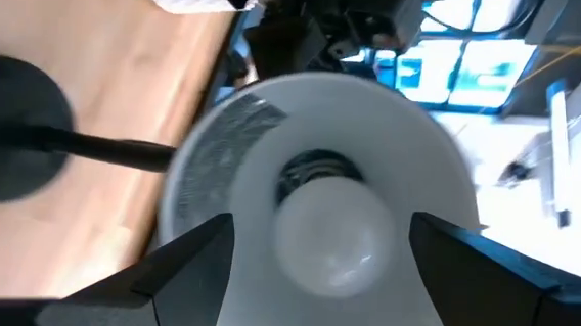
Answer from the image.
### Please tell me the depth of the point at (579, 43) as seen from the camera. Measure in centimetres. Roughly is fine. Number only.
291

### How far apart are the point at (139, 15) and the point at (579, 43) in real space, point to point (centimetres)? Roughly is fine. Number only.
380

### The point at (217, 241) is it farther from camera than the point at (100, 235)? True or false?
false

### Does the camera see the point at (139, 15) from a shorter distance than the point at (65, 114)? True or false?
false

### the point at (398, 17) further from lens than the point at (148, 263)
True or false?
true

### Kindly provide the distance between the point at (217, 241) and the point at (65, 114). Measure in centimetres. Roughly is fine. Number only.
34

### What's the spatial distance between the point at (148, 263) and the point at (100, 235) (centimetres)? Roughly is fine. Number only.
40

